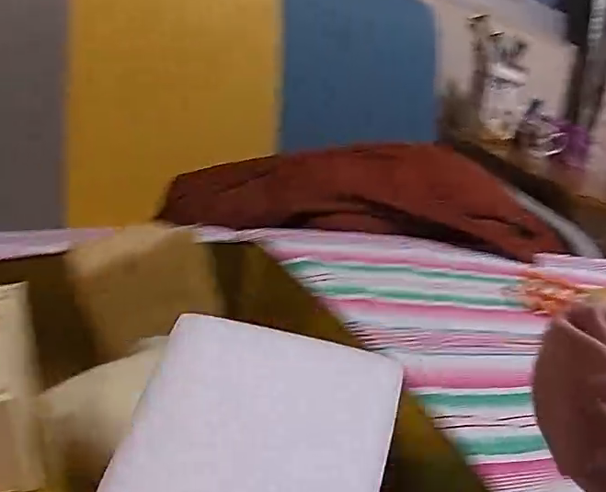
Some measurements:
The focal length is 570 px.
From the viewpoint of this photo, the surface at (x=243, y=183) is 70.5 cm away.
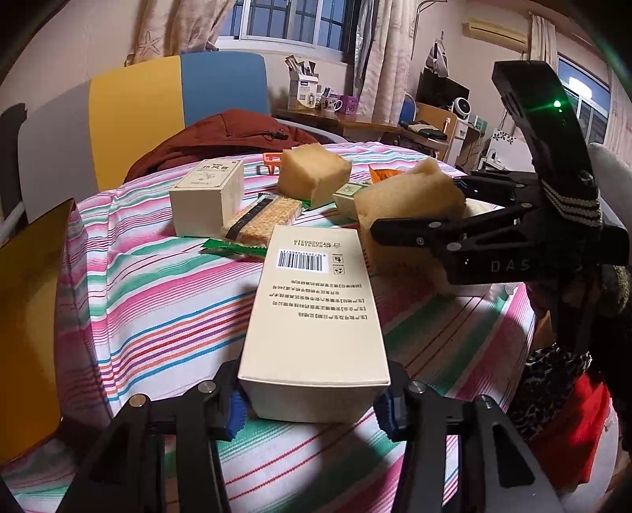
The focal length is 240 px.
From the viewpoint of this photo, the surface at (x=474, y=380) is 12.8 cm away.
